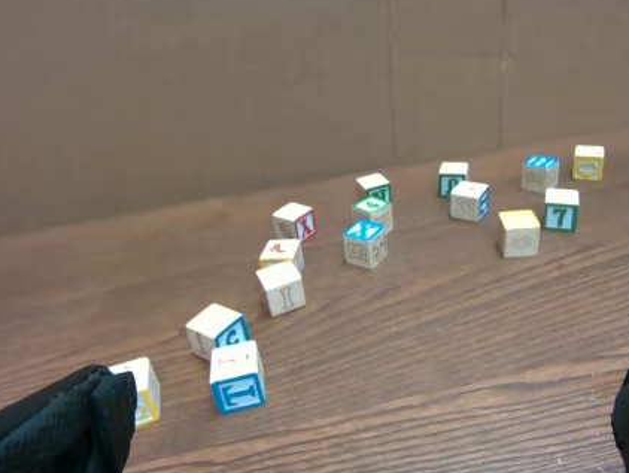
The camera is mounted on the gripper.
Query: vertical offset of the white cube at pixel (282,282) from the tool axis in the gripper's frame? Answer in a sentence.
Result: It's 13.9 cm down in the gripper's frame.
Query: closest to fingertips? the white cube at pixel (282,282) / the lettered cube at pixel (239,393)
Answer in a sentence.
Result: Closest is the lettered cube.
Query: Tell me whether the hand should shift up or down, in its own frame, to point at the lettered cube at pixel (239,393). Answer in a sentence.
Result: It's down in the gripper's frame.
